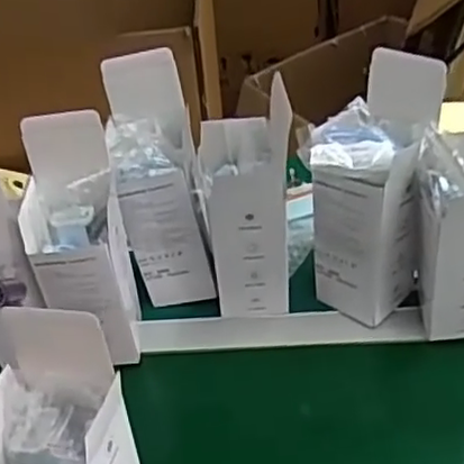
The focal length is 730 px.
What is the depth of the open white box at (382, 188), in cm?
68.7
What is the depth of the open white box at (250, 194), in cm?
70.3
